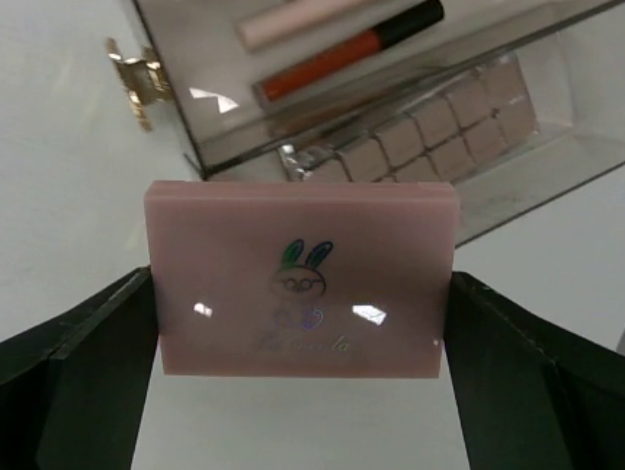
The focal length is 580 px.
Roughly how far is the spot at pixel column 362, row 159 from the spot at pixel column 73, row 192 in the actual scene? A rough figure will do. Around 14 centimetres, point to point.
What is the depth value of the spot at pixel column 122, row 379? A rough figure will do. Estimated at 12 centimetres.
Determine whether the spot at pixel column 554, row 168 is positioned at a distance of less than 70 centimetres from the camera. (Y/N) Y.
